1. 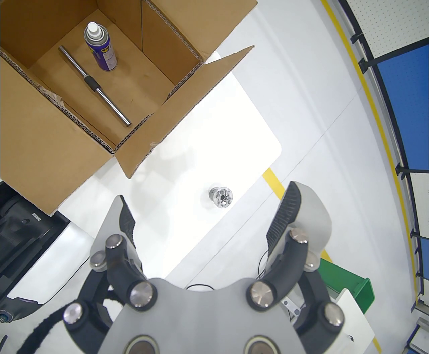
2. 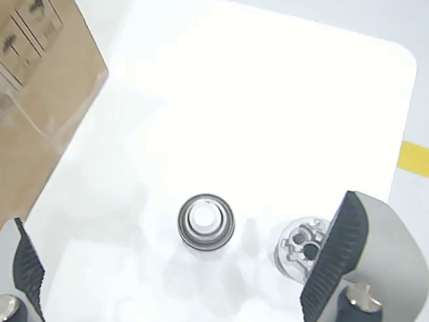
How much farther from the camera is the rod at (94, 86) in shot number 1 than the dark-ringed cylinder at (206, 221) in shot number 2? 13.4 cm
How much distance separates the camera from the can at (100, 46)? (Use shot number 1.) 28.9 cm
